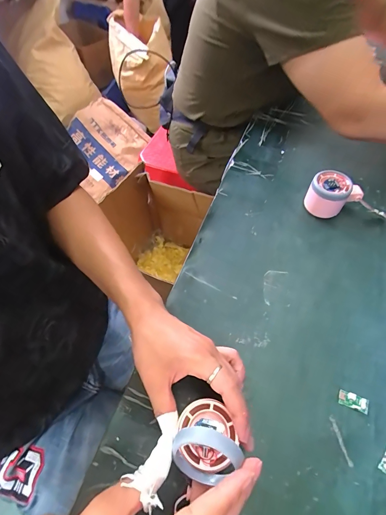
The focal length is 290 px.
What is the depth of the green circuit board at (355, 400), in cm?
31.1
